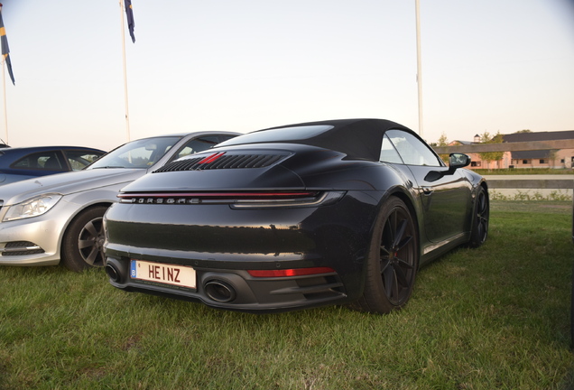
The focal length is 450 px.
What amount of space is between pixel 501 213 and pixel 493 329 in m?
6.30

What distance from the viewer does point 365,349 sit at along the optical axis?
2.25 metres

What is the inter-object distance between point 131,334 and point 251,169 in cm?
118

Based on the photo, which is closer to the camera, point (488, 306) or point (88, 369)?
point (88, 369)

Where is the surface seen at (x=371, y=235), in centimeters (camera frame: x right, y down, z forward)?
(47, 22, 248)

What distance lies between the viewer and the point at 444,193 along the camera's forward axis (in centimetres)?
376

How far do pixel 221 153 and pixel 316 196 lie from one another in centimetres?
82

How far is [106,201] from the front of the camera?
4223 millimetres

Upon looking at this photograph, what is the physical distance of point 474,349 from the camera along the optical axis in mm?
2201

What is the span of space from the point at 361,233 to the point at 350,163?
43 centimetres

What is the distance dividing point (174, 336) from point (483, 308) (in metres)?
1.87

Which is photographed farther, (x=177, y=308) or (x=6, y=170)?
(x=6, y=170)

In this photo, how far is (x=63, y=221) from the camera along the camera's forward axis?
395 centimetres

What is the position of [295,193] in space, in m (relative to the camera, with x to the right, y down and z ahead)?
(0.04, -0.01, 2.23)

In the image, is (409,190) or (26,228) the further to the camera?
(26,228)

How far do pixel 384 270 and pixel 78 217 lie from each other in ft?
9.27

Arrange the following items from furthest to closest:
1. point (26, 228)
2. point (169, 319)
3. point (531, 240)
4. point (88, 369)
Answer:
point (531, 240)
point (26, 228)
point (169, 319)
point (88, 369)

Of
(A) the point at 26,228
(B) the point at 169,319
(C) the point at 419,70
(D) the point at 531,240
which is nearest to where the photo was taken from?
(B) the point at 169,319

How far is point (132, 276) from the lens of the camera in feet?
8.57

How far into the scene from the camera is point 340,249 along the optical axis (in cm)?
232

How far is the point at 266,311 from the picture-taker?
2.22m

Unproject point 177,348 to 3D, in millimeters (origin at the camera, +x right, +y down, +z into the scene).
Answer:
(-564, 787, 2312)

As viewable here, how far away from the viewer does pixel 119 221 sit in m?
2.65
